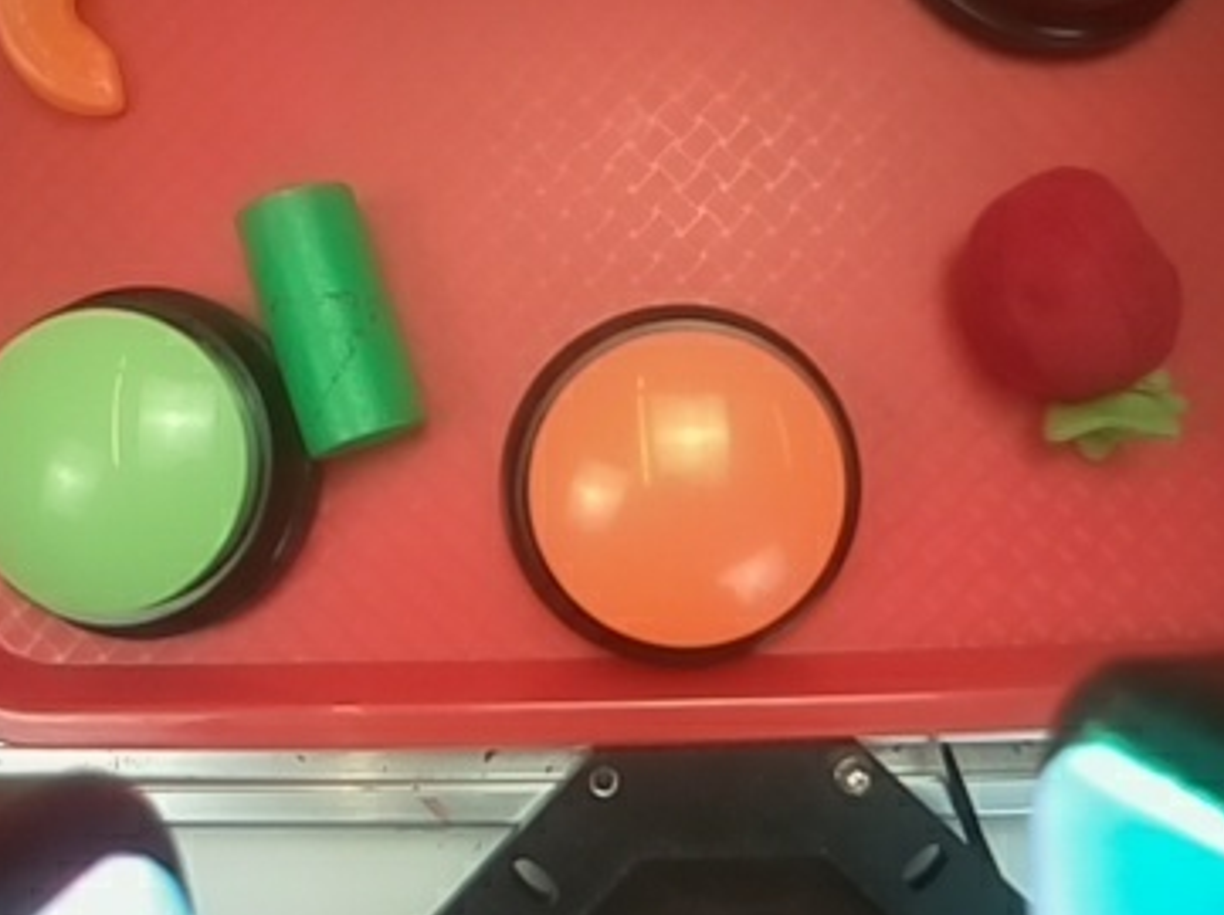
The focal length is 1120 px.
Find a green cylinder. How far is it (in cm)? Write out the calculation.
Pixel: (333, 316)
Opposite edges: (288, 192), (370, 443)
Size in pixels = sqrt((370 - 288)**2 + (443 - 192)**2) = 264 px
True size ~ 6.5 cm
Depth = focal length * true size / size in pixels = 1120 * 6.5 / 264 = 27.6 cm
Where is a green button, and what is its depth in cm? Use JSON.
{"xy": [113, 462], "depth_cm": 24.7}
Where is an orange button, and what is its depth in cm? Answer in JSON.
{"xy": [683, 482], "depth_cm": 25.6}
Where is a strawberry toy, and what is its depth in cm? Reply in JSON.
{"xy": [1069, 282], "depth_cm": 26.4}
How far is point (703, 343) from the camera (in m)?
0.260
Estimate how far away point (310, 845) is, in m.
0.294
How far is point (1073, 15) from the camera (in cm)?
28.6
